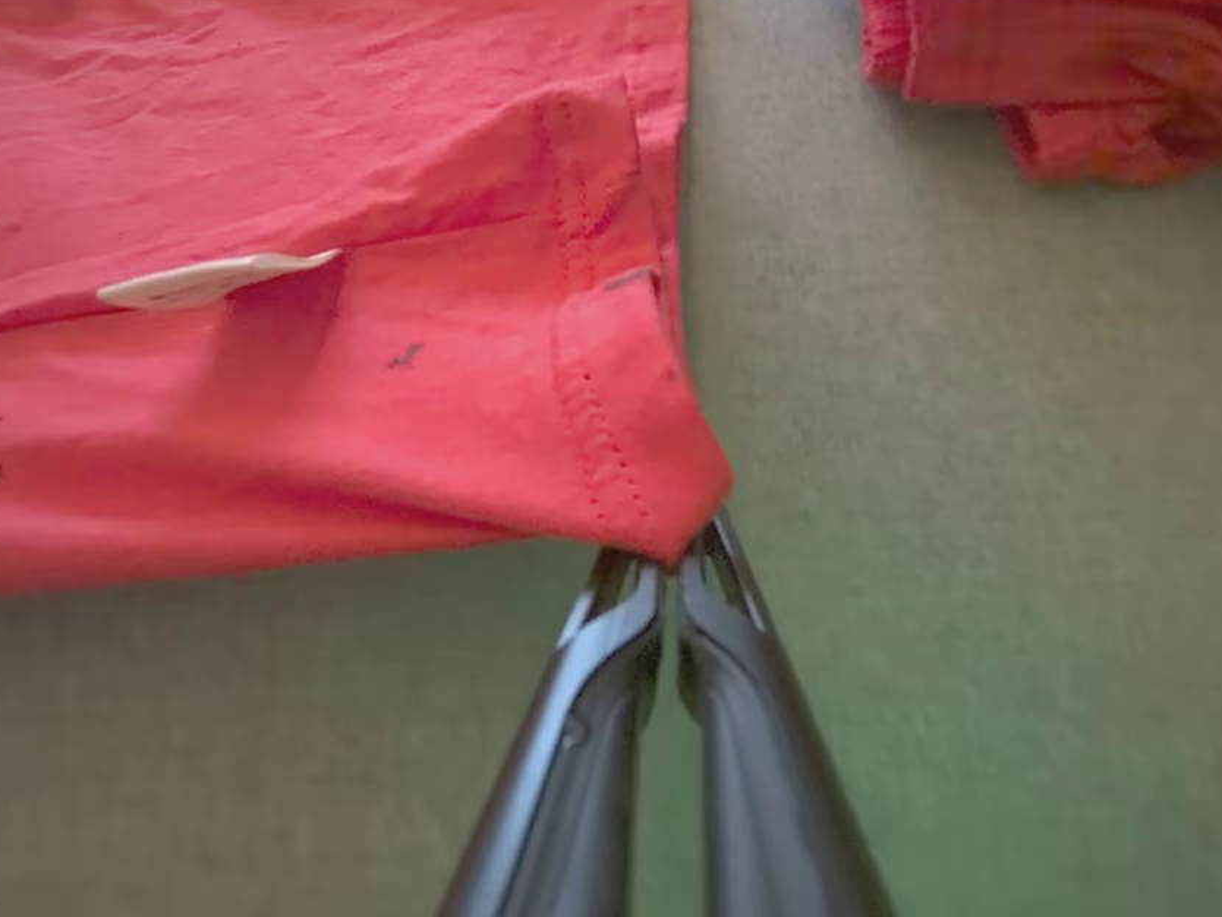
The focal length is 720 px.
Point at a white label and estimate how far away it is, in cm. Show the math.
Position in the image: (211, 281)
Edge pixels: (108, 305), (341, 252)
Span in the image = sqrt((341 - 108)^2 + (305 - 252)^2) = 239 px
Actual span ≈ 5.3 cm
Depth = focal length * actual span / span in the image = 720 * 5.3 / 239 = 16.0 cm
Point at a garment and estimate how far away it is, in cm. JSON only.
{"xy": [161, 156], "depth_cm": 19.7}
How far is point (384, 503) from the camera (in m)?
0.135
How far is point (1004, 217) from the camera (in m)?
0.169
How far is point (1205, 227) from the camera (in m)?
0.165
